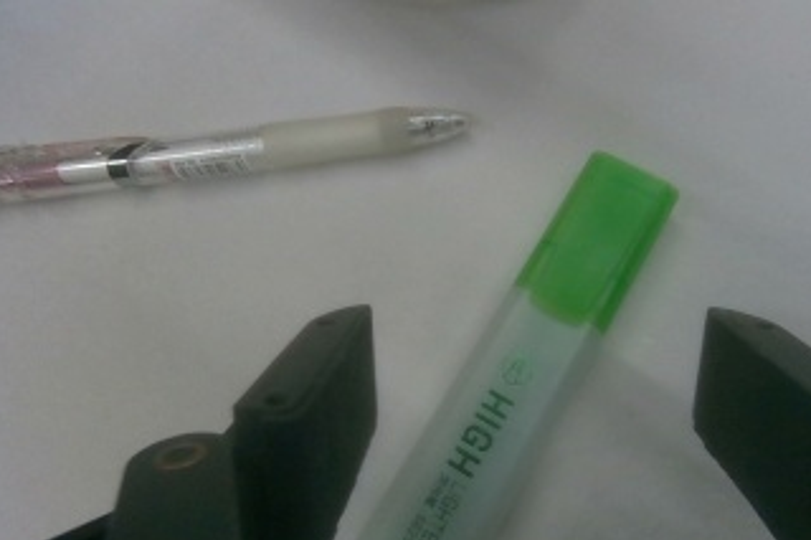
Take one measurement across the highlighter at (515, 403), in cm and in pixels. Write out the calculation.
Physical size ≈ 2.2 cm
Edge pixels: (461, 371), (548, 423)
Size in the image = √((548 − 461)² + (423 − 371)²) = 101 px
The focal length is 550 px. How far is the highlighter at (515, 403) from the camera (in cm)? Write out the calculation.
Depth = focal length × physical size ÷ size in the image = 550 × 2.2 ÷ 101 = 12.0 cm
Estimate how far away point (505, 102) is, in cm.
15.0
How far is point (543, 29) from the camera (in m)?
0.15
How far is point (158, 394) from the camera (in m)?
0.14
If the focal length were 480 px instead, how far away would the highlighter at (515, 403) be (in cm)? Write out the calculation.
Depth = focal length × physical size ÷ size in the image = 480 × 2.2 ÷ 101 = 10.5 cm
